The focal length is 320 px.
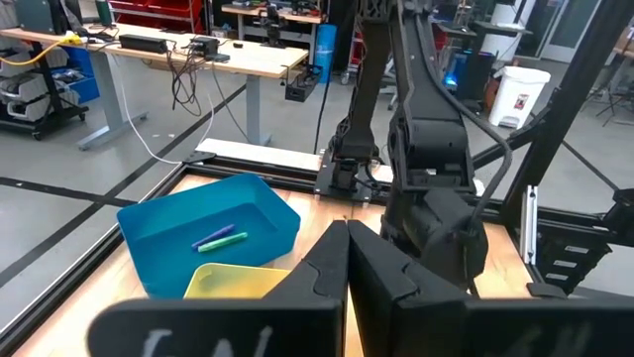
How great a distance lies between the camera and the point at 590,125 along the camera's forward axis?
3.995m

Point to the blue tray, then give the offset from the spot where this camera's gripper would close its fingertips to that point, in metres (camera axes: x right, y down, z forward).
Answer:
[158,233], offset (-0.302, 0.075, 0.470)

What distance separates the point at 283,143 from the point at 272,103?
0.975m

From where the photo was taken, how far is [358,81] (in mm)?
554

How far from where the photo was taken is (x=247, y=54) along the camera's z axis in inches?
84.84

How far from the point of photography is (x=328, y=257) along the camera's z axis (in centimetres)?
7.6

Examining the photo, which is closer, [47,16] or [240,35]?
[47,16]

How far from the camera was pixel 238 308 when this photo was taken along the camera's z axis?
33mm

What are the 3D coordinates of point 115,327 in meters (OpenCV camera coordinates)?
(-0.022, 0.016, 0.034)

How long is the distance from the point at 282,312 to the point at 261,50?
2473 millimetres

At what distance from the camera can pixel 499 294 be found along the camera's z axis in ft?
1.764

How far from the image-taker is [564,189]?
8.484 feet

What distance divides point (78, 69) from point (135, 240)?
3.649 metres

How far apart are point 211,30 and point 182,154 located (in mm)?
2903

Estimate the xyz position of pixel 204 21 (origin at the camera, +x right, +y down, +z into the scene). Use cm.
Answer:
(-167.9, -233.7, 464.5)

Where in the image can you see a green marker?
(219,242)

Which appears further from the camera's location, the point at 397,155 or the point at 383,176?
the point at 383,176

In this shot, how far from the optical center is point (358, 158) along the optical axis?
0.659 meters

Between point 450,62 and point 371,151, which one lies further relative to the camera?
point 450,62
